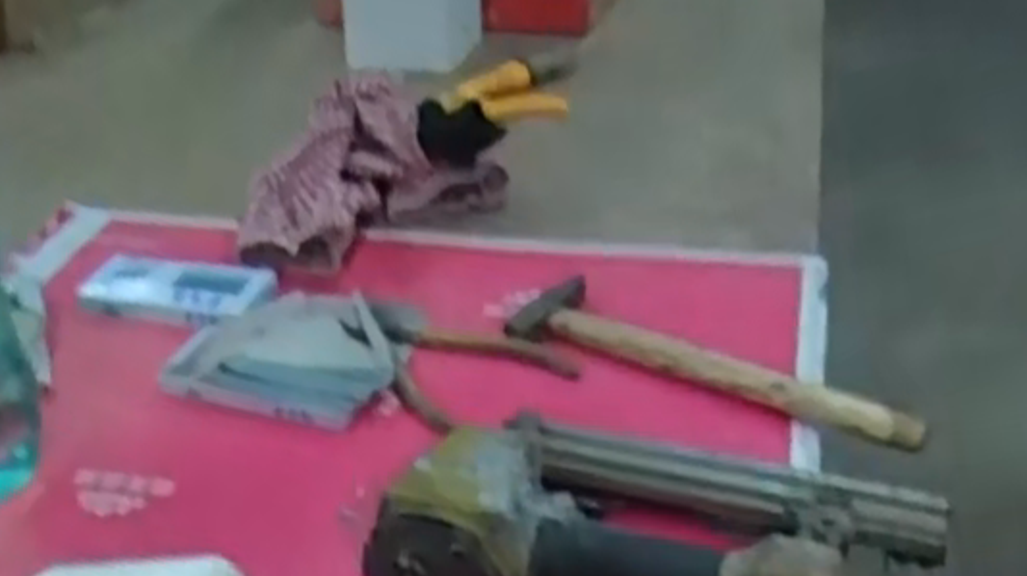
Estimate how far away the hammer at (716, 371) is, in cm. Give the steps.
Opposite edges: (517, 307), (928, 430)
Physical size parallel to the image plane ~ 24.3 cm
Size in the image = sqrt((928 - 517)**2 + (430 - 307)**2) = 429 px
Focal length ~ 1360 px
Depth = focal length * physical size / size in the image = 1360 * 24.3 / 429 = 77.0 cm
